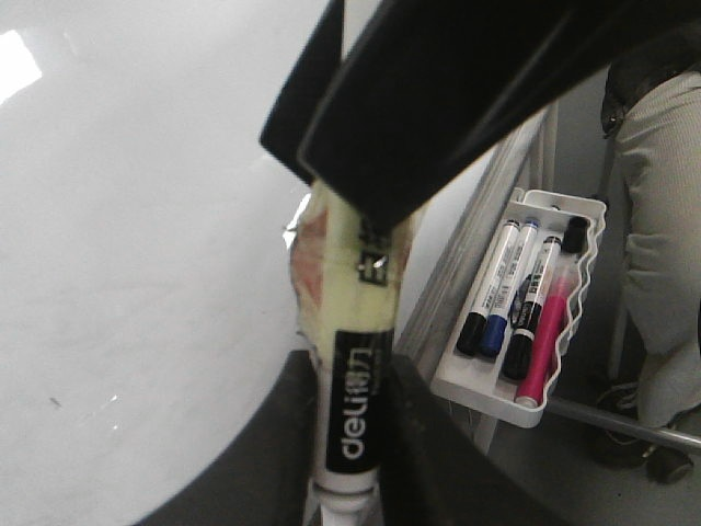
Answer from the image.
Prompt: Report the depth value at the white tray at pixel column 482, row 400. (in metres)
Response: about 0.378 metres

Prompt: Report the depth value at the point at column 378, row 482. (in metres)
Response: about 0.105 metres

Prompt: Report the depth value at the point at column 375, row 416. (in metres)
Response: about 0.102 metres

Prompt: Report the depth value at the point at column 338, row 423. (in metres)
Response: about 0.101 metres

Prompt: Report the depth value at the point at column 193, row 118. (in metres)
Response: about 0.210 metres

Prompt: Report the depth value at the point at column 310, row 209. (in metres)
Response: about 0.105 metres

